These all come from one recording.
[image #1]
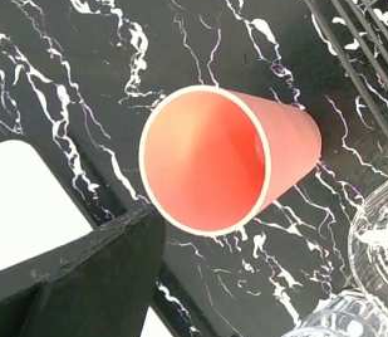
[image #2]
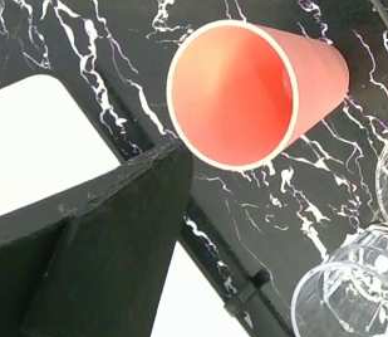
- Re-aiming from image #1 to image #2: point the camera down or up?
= down
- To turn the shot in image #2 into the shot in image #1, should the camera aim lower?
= no
